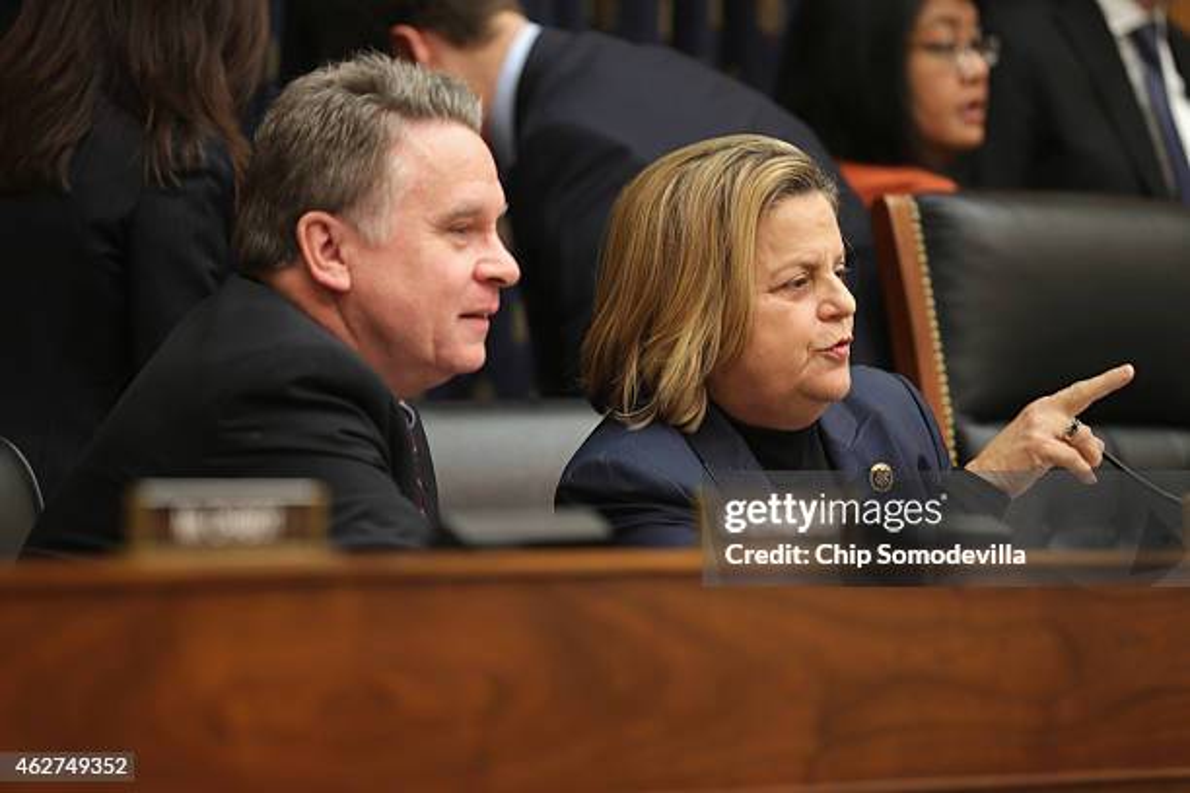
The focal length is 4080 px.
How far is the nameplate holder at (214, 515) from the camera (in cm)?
250.3
